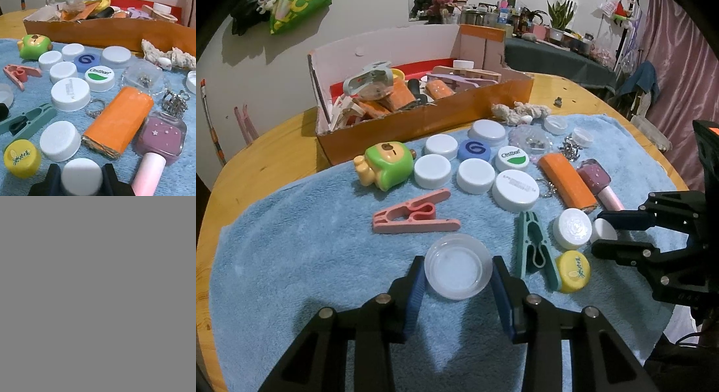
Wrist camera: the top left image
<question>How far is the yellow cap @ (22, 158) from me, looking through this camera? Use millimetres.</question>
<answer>117mm.</answer>
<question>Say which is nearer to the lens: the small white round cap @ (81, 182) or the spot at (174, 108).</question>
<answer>The small white round cap @ (81, 182).</answer>
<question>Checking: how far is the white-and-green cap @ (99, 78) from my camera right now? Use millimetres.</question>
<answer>178mm.</answer>
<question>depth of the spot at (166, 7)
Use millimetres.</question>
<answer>260mm.</answer>
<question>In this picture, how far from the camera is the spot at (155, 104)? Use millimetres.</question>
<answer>164mm.</answer>
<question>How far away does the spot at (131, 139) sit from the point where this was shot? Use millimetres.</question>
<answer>138mm.</answer>
